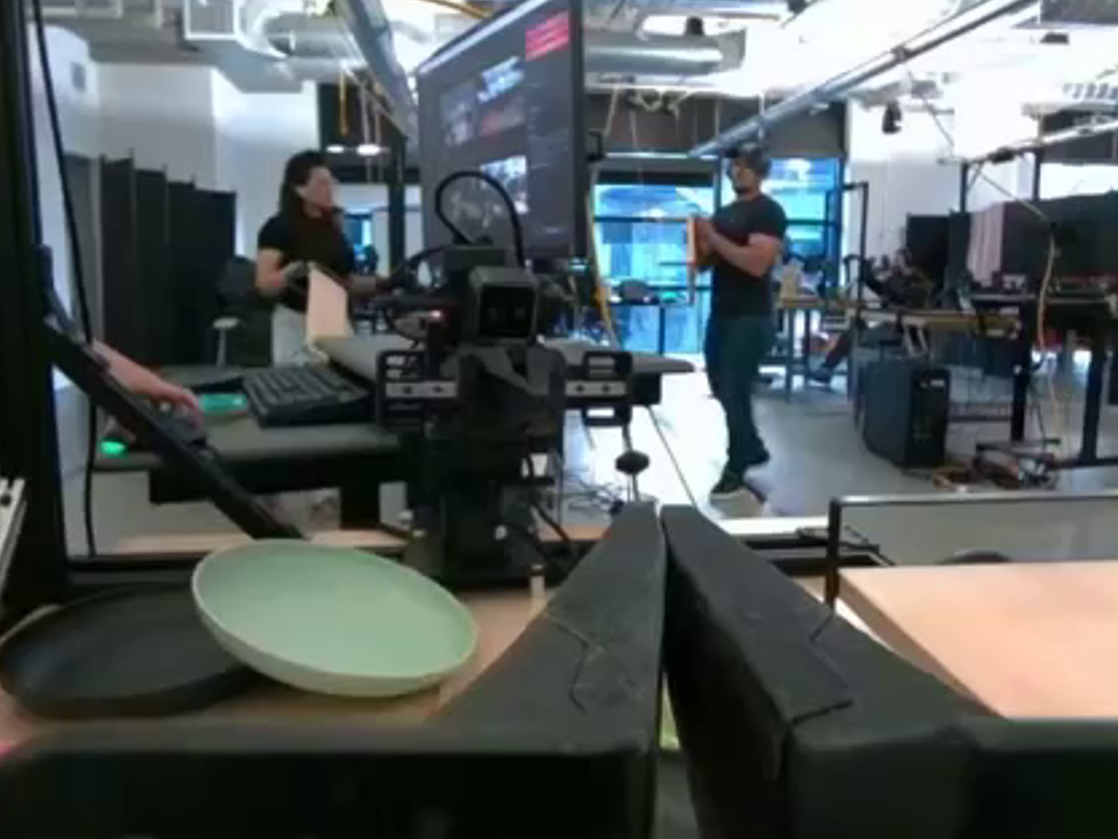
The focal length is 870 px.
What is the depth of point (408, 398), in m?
0.597
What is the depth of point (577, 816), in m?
0.035
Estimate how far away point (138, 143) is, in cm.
491.2
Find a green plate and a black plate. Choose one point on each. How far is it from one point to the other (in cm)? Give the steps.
Green plate: at (317, 612), depth ≈ 60.6 cm
Black plate: at (111, 660), depth ≈ 59.3 cm
Gap across the image ≈ 14.2 cm
Depth gap = 60.6 − 59.3 = 1.3 cm
Straight-line distance = √(gap across the image² + depth gap²) = √(14.2² + 1.3²) = 14.3 cm
